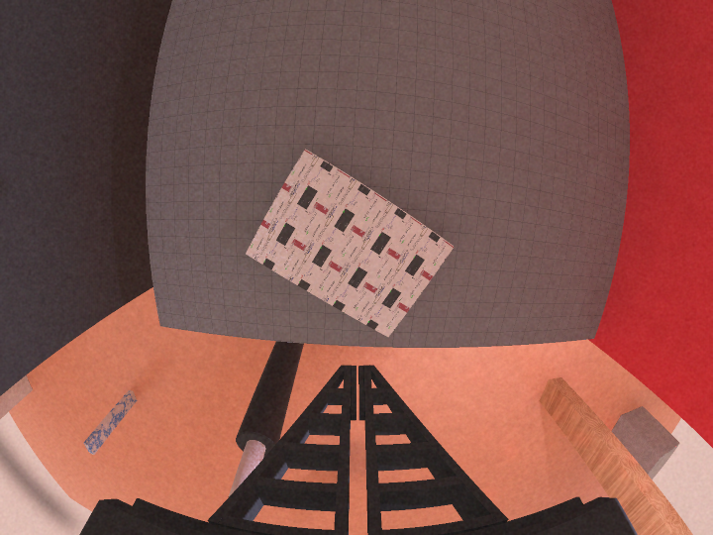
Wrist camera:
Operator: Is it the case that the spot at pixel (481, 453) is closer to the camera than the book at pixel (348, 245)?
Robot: No
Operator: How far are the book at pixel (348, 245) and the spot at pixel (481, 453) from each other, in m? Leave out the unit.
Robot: 1.757
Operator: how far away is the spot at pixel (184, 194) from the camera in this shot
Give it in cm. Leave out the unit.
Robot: 39.1
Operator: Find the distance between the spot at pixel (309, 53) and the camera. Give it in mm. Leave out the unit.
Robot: 340
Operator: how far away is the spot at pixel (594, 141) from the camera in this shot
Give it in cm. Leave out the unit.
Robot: 37.5
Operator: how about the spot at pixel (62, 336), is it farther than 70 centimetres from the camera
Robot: No
